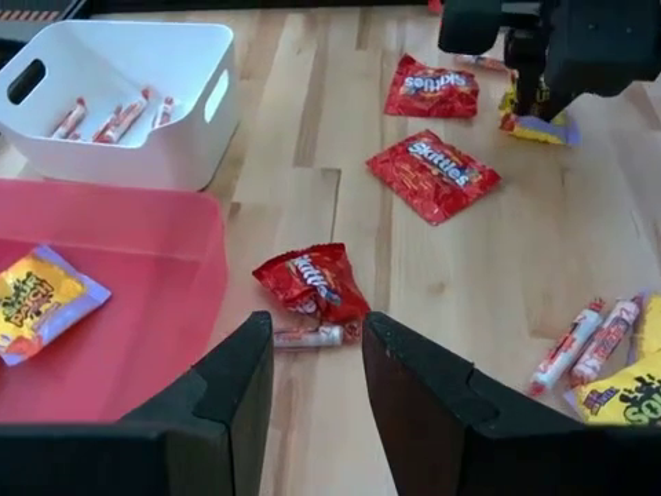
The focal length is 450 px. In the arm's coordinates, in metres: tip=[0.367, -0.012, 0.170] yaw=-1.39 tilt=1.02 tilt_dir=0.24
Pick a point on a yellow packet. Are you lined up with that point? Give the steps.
Yellow packet: at (657, 393)
Where the gripper would land if lowered straight down: (325, 483)
Gap right in the picture ≈ 0.178 m
Gap up in the picture ≈ 0.036 m
Picture right, in the arm's axes = (cos(yaw), sin(yaw)) = (cos(-1.39), sin(-1.39)) = (0.180, -0.984)
Picture up, in the arm's axes = (-sin(yaw), cos(yaw)) = (0.984, 0.180)
Move = gap right × picture right + gap up × picture up = 0.178 × (0.180, -0.984) + 0.036 × (0.984, 0.180) = (0.067, -0.169) m
Goal = tip + move = (0.367, -0.012) + (0.067, -0.169) = (0.434, -0.181) m
Distance to move = √(0.067² + (-0.169)²) = 0.182 m
Lined up (within 0.02 m)? 0.182 ≥ 0.02, so no
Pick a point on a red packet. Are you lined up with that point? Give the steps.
Red packet: at (437, 178)
Where the gripper would land if lowered straight down: (325, 483)
Gap right in the picture ≈ 0.104 m
Gap up in the picture ≈ 0.219 m
Picture right, in the arm's axes = (cos(yaw), sin(yaw)) = (cos(-1.39), sin(-1.39)) = (0.180, -0.984)
Picture up, in the arm's axes = (-sin(yaw), cos(yaw)) = (0.984, 0.180)
Move = gap right × picture right + gap up × picture up = 0.104 × (0.180, -0.984) + 0.219 × (0.984, 0.180) = (0.234, -0.063) m
Goal = tip + move = (0.367, -0.012) + (0.234, -0.063) = (0.601, -0.075) m
Distance to move = √(0.234² + (-0.063)²) = 0.242 m
Lined up (within 0.02 m)? 0.242 ≥ 0.02, so no
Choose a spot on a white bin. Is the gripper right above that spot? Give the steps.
White bin: at (103, 57)
Where the gripper would land if lowered straight down: (325, 483)
Gap right in the picture ≈ -0.197 m
Gap up in the picture ≈ 0.378 m
Picture right, in the arm's axes = (cos(yaw), sin(yaw)) = (cos(-1.39), sin(-1.39)) = (0.180, -0.984)
Picture up, in the arm's axes = (-sin(yaw), cos(yaw)) = (0.984, 0.180)
Move = gap right × picture right + gap up × picture up = -0.197 × (0.180, -0.984) + 0.378 × (0.984, 0.180) = (0.336, 0.262) m
Goal = tip + move = (0.367, -0.012) + (0.336, 0.262) = (0.703, 0.250) m
Distance to move = √(0.336² + 0.262²) = 0.426 m
Lined up (within 0.02 m)? 0.426 ≥ 0.02, so no
